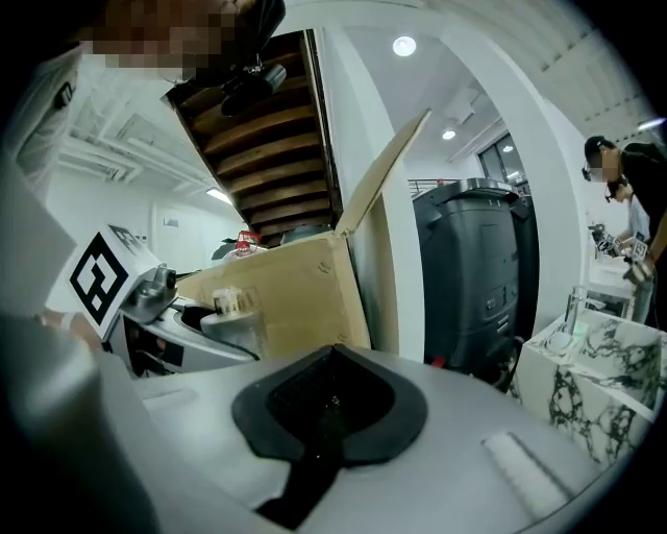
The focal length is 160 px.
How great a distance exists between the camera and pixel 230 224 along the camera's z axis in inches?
128.75

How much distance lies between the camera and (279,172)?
60.74 inches

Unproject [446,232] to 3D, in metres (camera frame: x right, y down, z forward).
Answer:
(0.437, -0.131, 0.527)

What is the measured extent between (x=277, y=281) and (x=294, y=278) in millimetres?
26

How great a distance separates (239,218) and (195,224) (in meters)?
1.373

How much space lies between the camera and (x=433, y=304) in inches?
24.39

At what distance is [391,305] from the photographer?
532mm

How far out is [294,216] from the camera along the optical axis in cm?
216.8

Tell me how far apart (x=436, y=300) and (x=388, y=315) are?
0.766 feet

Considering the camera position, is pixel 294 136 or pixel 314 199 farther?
pixel 314 199

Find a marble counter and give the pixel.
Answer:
[590,381]

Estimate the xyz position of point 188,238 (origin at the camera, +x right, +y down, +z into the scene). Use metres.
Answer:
(-2.521, -0.479, 2.136)

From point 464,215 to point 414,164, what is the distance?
18.854 feet

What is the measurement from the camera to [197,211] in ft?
7.619

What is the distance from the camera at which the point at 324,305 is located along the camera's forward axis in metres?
0.232

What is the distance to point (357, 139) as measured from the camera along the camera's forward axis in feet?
1.859

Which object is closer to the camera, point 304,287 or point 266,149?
point 304,287

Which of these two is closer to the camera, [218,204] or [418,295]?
[418,295]

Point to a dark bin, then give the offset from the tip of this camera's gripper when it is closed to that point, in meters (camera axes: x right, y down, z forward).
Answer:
[473,275], offset (0.545, -0.015, 0.382)
